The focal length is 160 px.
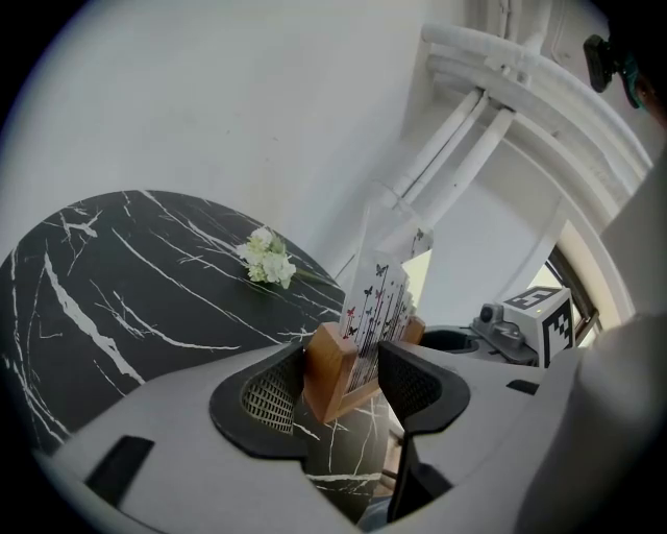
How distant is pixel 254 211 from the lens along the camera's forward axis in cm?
58.5

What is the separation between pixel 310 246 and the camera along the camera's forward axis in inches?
40.00

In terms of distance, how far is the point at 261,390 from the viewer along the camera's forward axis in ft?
0.208

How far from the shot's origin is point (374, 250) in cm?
9.4

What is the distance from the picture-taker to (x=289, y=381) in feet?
0.293

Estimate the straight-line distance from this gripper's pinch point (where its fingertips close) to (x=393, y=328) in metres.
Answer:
0.039

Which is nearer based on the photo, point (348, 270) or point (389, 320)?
point (389, 320)

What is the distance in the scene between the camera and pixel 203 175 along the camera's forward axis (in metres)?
0.364

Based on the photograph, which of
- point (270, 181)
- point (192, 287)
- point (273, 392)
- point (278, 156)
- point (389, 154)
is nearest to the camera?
point (273, 392)

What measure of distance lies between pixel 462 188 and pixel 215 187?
95.4 centimetres

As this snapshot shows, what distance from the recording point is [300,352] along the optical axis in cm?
10.3

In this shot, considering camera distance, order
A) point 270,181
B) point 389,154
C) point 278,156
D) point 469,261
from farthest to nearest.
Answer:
point 389,154 → point 469,261 → point 270,181 → point 278,156

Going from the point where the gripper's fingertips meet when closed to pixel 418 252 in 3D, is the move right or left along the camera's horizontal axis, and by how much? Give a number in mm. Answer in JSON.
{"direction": "right", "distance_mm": 58}

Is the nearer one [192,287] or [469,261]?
[192,287]

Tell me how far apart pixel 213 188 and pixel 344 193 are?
672 mm

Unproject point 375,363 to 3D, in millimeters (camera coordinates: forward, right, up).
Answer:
(115, 32, -79)

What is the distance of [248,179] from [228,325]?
0.508 metres

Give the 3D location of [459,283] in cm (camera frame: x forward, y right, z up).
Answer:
(70.4, 64.7, -8.9)

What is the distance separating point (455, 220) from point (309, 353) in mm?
932

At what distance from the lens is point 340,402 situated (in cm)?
9.8

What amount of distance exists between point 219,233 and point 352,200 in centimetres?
74.7

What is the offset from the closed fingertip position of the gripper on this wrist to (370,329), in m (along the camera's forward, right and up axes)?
(-0.006, 0.016, 0.010)

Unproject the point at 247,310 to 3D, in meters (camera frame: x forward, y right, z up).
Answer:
(0.253, -0.157, -0.078)

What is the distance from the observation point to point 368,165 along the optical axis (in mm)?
832

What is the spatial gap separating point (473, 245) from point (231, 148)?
111.2cm

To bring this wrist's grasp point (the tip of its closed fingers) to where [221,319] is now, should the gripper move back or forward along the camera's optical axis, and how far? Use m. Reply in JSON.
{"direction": "forward", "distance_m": 0.096}

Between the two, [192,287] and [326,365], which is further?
[192,287]
